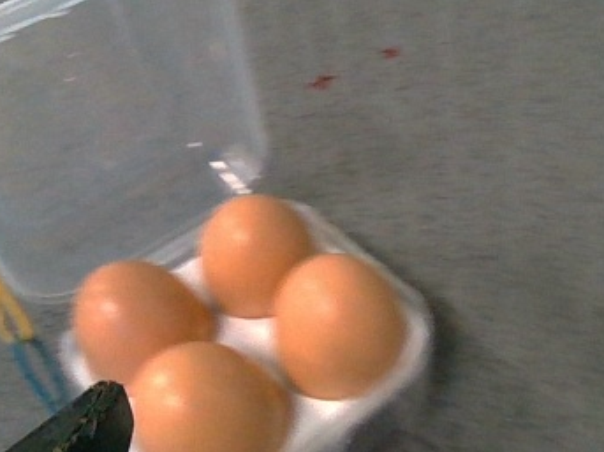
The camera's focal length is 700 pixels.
Prompt: How far to the side of the end effector does the egg seen at (212, 414) lie? Answer in a sentence.
Response: The TCP must translate sideways to align with the egg seen at (212, 414), by 4.2 cm to the left.

Prompt: If the gripper moves 8 cm in the direction it points, is it still short of the egg seen at (212, 414), or not? (Y/N)
Response: N

Prompt: Up or down, and how much, to bring the fingers in line with the egg seen at (212, 414) in the wrist camera picture? Answer in a sentence.
Response: Aligning the fingers with the egg seen at (212, 414), as seen in the wrist camera, takes a vertical move of 5.7 cm down.

